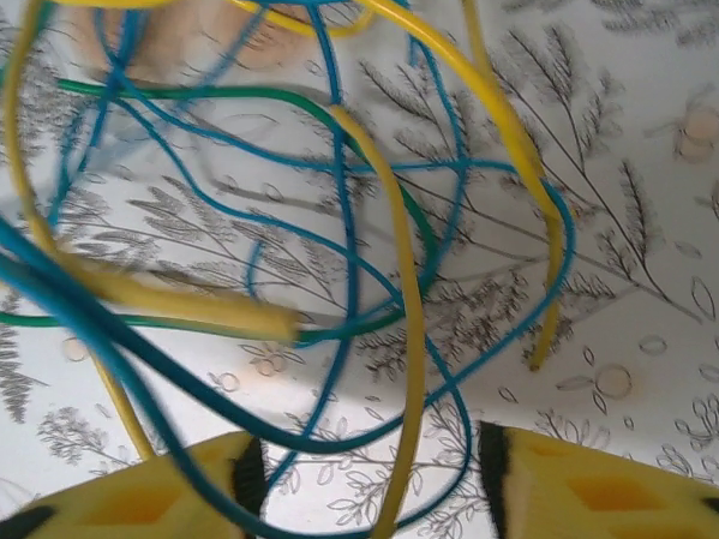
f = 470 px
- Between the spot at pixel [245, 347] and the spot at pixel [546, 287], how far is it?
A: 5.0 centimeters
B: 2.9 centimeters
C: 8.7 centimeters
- C
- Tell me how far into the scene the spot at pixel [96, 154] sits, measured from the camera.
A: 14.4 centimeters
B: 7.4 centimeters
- A
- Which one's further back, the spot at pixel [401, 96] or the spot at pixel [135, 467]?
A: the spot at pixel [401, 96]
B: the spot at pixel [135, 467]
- A
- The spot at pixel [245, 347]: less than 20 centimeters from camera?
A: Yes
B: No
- A
